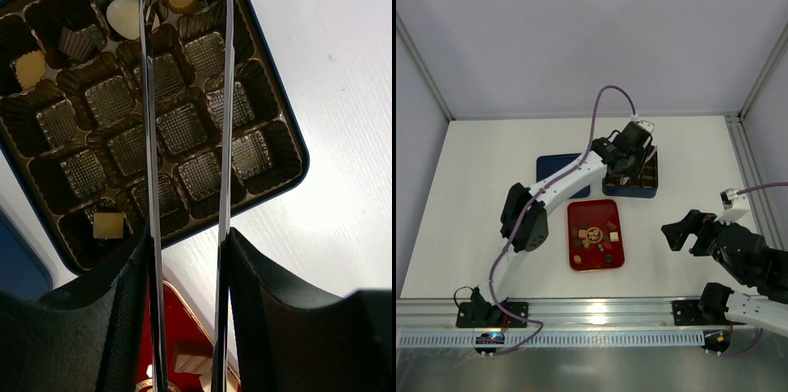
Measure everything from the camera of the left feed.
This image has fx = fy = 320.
1. I want to know how far the tan square at (31, 70) is from the camera. Give it in centimeters. Just the number.
21.2
2. Give me the depth of the box at (305, 159). Give it in centimeters. Just the number.
21.8
3. is the cream square at (107, 225) further away than 20cm from cam
Reply YES or NO.
YES
4. How far is the spot at (96, 374) from where the picture was taken? Give it in centimeters. Just the number.
6.4
5. Now determine: the spot at (181, 232) or the spot at (355, 280), which is farther from the camera?
spot at (355, 280)
6. How far does the camera sit from the spot at (371, 248)? Give it in centimeters. Just the number.
28.8
